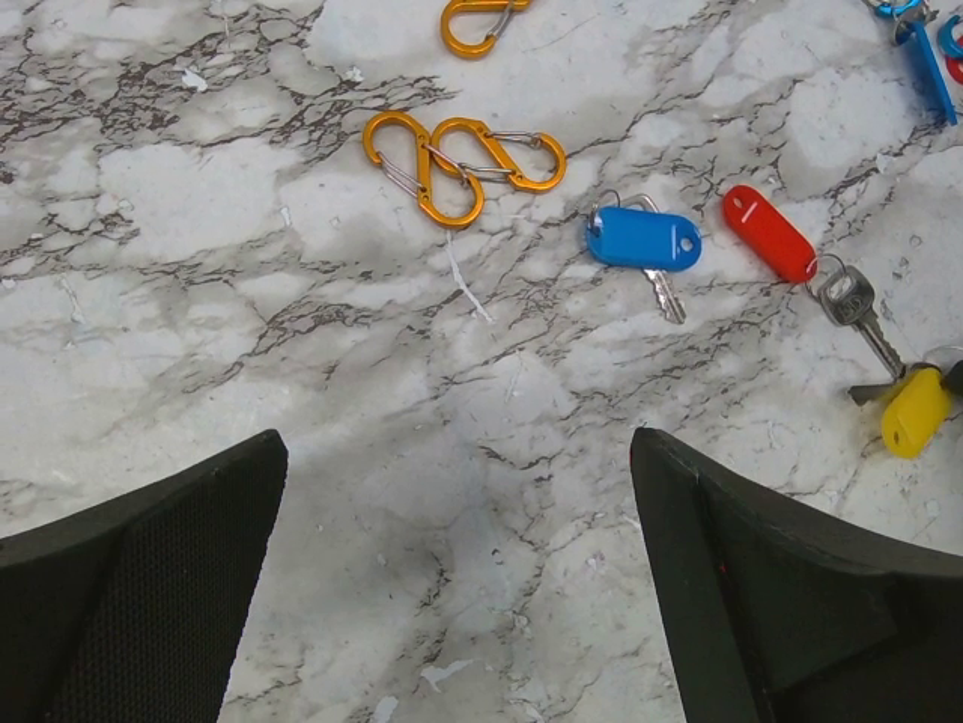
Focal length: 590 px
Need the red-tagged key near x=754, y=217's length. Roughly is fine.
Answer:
5 centimeters
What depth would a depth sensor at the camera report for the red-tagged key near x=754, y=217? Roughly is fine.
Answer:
23 centimeters
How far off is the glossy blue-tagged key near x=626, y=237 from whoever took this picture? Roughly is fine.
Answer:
22 centimeters
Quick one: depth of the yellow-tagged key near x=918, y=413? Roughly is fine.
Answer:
24 centimeters
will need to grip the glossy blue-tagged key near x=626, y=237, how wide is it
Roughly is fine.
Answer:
2 centimeters
